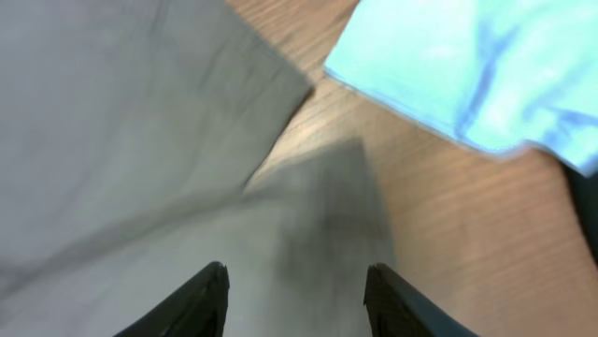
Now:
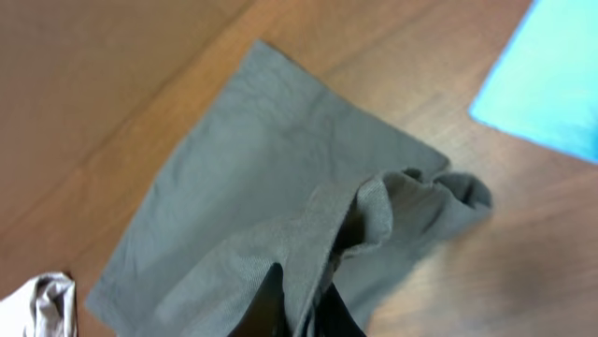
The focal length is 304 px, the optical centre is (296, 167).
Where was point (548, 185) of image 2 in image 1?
[406, 160]
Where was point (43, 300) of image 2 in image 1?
out of view
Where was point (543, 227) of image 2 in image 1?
[399, 210]
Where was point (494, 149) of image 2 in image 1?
[352, 112]
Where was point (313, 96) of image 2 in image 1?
[110, 17]
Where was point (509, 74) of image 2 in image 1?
[374, 13]
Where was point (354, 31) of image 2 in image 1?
out of view
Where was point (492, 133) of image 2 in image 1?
[351, 91]
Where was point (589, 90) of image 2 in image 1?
[453, 44]
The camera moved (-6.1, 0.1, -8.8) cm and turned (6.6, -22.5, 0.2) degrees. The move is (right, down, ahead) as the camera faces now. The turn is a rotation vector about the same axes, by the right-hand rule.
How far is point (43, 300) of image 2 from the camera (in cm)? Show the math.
In image 1: out of view, so can't triangulate
Estimated depth ≈ 54.5 cm
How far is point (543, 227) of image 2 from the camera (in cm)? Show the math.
In image 1: (399, 210)
Lens distortion: small
Without the rotation = (399, 210) rotated by (-6.6, 22.5, -0.2) degrees = (569, 263)
Shift in y = 263 - 227 = 36 px
Pixels from centre = 263 - 167 = 96 px
Depth = (focal length × move down - pixels from centre × move ahead) / shift = (304 × 0.1 - 96 × (-8.8)) / 36 = (30.4 - (-844.8)) / 36 = 875.2 / 36 = 24.3 cm
